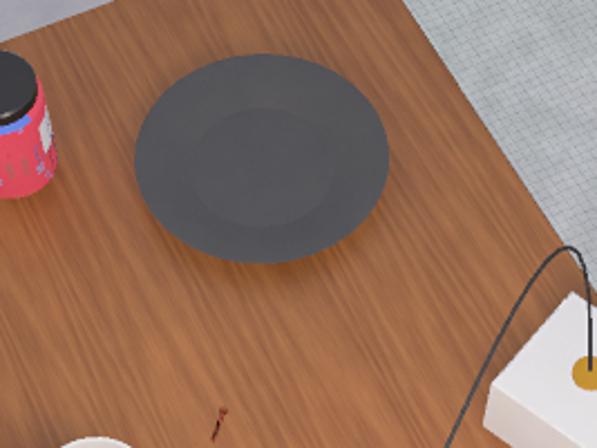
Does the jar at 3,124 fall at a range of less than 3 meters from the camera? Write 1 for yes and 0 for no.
1
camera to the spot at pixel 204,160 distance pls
1.47 meters
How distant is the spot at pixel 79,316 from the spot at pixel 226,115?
0.24 meters
